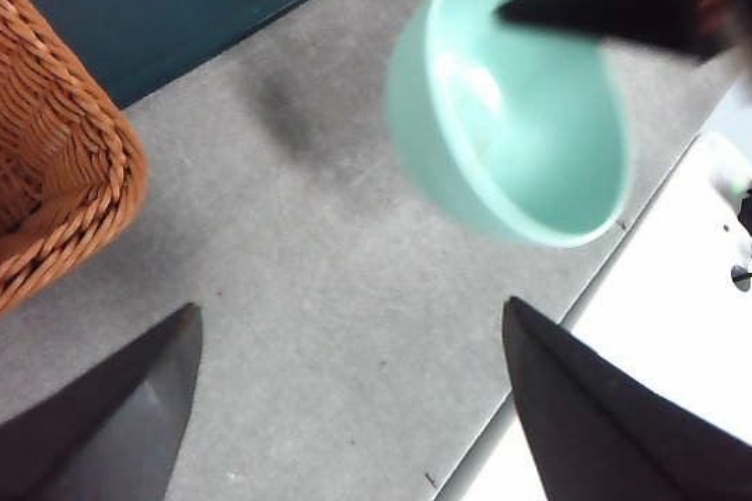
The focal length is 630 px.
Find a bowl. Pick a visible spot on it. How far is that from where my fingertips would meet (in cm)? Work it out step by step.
Where the fingertips would meet: pixel (360, 318), depth ~ 12.3 cm
Bowl: pixel (507, 116), depth ~ 33.4 cm
Forward = object depth - fingertip depth = 33.4 - 12.3 = 21.1 cm
Right of the fingertips ~ 7.9 cm
Down from the fingertips ~ -5.6 cm
Distance = sqrt(forward**2 + right**2 + down**2) = sqrt(21.1**2 + 7.9**2 + (-5.6)**2) = 23.2 cm
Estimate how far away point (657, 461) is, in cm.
7.1
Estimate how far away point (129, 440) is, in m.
0.091
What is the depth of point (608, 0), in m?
0.266
